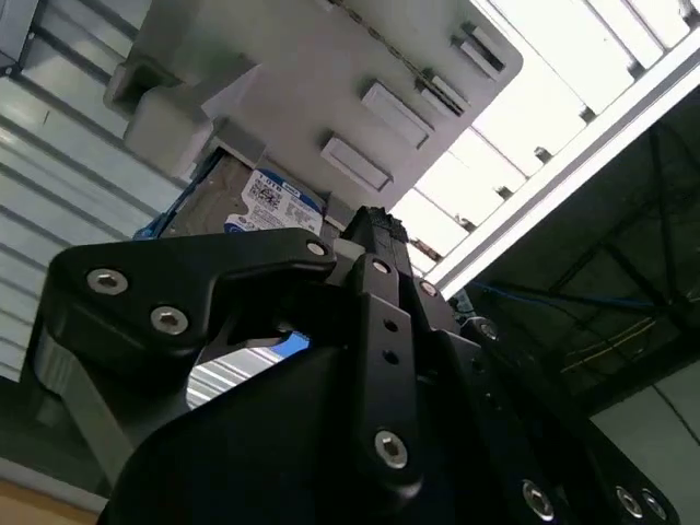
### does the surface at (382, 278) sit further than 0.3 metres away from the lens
no

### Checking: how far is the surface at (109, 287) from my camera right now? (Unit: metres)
0.070 metres

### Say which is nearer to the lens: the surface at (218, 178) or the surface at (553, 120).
the surface at (218, 178)

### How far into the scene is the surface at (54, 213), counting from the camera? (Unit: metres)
0.369 metres

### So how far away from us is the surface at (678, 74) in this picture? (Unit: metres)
0.300 metres

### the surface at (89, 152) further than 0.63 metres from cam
no

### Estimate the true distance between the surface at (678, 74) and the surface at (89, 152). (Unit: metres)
0.440 metres

